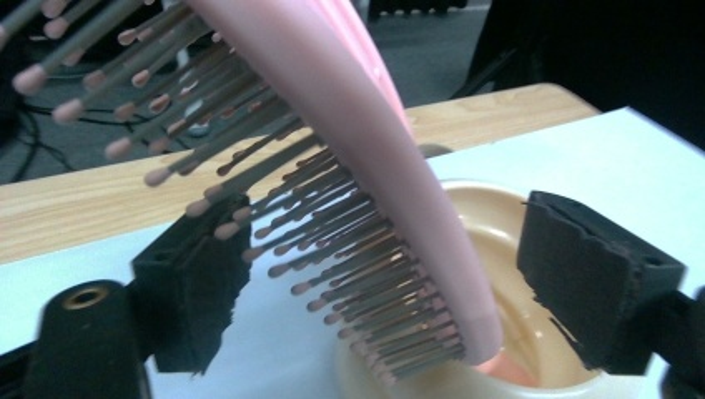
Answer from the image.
The estimated depth of the cup at x=499, y=225 from the camera is 15 cm.
Pixel x=140, y=118 is farther from the camera than pixel x=486, y=185 by 114 cm.
The depth at pixel x=132, y=228 is 26 cm.
